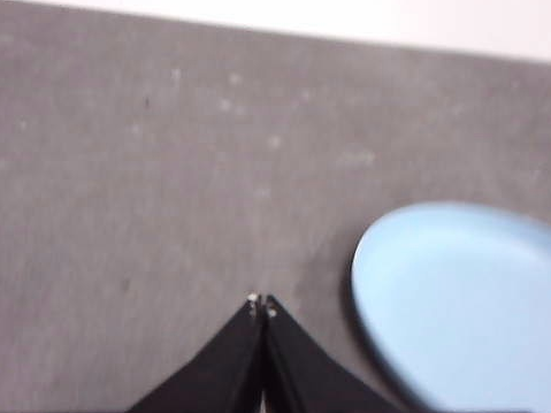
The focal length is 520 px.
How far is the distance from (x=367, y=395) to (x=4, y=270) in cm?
26.3

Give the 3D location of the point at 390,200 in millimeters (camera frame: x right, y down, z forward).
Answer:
(93, -5, 427)

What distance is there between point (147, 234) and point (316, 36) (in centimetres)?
52.4

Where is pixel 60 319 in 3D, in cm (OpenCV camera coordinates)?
(-11.2, 5.9, 26.9)

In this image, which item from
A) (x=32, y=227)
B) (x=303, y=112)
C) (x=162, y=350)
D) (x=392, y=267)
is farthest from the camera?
(x=303, y=112)

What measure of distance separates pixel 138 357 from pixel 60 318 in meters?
0.05

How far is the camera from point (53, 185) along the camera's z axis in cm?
36.2

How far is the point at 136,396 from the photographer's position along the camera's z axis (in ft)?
0.79

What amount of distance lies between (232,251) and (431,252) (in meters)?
0.14

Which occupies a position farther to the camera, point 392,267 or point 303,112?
point 303,112

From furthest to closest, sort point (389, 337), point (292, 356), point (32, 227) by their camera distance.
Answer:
point (32, 227) > point (389, 337) > point (292, 356)

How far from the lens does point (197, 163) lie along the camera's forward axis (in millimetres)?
421

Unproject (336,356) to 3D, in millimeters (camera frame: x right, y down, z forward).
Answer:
(33, 80, 281)

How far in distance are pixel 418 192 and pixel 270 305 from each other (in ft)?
1.12

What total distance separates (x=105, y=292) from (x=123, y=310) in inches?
0.67

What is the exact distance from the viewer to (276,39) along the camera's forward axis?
0.72 meters

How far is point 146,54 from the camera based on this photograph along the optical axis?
59.8 centimetres

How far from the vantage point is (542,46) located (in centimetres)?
83.9

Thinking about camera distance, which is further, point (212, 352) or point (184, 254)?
point (184, 254)

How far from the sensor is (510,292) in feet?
1.13

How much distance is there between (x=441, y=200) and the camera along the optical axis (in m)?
0.44

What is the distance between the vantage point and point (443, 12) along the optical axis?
2.553ft

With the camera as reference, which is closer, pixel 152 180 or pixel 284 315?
pixel 284 315
